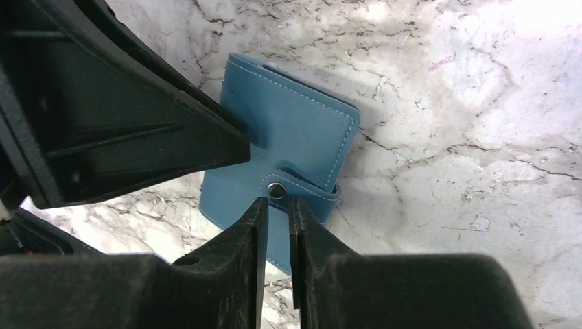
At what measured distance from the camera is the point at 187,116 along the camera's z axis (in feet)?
0.415

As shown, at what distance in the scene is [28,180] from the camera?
10.5 cm

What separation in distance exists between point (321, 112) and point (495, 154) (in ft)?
0.256

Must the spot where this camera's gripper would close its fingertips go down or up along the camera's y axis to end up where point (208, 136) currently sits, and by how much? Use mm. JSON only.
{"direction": "up", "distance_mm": 32}

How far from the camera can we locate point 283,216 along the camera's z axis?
15.7 cm

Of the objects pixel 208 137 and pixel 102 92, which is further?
pixel 208 137

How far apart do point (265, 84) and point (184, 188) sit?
0.117m

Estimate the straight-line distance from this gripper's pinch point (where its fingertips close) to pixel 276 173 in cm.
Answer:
1.5

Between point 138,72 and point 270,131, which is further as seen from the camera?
point 270,131

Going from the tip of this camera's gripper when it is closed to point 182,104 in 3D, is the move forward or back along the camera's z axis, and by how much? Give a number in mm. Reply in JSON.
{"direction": "back", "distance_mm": 27}

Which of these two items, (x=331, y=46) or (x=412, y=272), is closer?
(x=412, y=272)

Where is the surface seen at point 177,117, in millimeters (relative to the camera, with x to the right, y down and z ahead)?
(-49, -21, 125)

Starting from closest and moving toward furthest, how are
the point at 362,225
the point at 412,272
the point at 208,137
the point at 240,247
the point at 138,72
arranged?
1. the point at 412,272
2. the point at 240,247
3. the point at 138,72
4. the point at 208,137
5. the point at 362,225

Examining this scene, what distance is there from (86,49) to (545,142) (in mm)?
175

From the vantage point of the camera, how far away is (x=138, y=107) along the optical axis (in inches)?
4.64

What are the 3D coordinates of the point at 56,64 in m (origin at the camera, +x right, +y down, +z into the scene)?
(-0.081, -0.035, 0.101)

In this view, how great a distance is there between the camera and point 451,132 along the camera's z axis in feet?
0.436

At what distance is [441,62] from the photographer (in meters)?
0.126

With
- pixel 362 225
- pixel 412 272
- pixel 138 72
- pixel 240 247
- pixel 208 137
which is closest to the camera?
pixel 412 272

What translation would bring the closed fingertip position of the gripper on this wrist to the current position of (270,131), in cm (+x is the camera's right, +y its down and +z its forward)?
(-0.5, -3.6, 0.3)

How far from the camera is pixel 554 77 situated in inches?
4.41

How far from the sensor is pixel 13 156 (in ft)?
0.328

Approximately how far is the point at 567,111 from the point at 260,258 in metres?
0.130

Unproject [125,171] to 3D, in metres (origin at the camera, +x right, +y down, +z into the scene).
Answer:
(-0.073, 0.002, 0.129)

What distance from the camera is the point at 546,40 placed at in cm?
10.9

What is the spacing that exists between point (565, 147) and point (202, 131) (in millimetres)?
150

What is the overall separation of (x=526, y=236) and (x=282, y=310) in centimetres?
16.1
